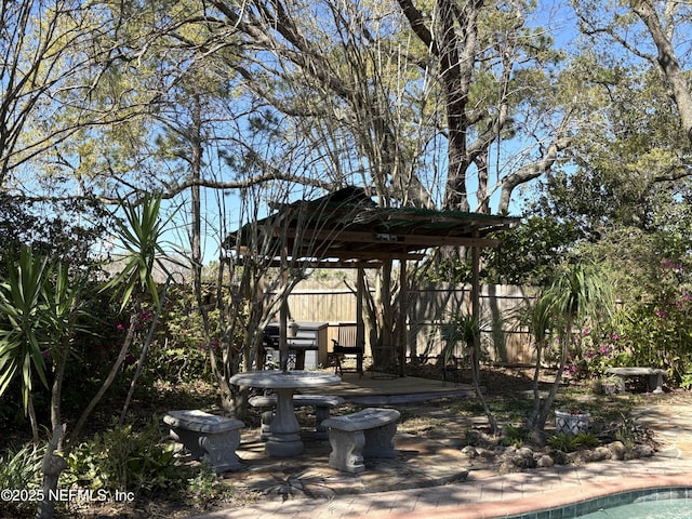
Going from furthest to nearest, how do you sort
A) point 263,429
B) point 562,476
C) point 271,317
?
point 271,317 > point 263,429 > point 562,476

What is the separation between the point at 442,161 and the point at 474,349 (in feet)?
23.8

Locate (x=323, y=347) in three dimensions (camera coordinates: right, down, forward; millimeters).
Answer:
(-481, 1912, 14000)

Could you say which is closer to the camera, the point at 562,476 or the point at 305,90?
the point at 562,476

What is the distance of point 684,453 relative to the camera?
6.40 m

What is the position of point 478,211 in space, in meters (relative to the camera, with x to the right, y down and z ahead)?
(3.49, -1.27, 16.98)

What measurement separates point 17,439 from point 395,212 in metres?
5.25

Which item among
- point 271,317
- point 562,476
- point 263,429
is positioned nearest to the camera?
point 562,476

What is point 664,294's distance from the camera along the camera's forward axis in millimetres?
11125

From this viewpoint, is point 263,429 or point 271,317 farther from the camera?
point 271,317

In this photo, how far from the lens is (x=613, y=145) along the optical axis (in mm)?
17812

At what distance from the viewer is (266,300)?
27.1ft

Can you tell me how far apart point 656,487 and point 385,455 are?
2.29m

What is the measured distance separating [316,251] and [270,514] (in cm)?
519

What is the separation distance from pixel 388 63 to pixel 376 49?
467mm

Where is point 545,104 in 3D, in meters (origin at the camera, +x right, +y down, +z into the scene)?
(5.08, -3.95, 16.42)

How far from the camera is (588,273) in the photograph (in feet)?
20.2

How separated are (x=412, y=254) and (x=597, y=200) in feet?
33.0

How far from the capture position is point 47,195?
924 centimetres

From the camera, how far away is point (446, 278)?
15180 mm

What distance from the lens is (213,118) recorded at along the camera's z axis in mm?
9367

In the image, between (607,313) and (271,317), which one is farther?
(271,317)

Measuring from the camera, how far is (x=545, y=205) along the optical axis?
2075 centimetres
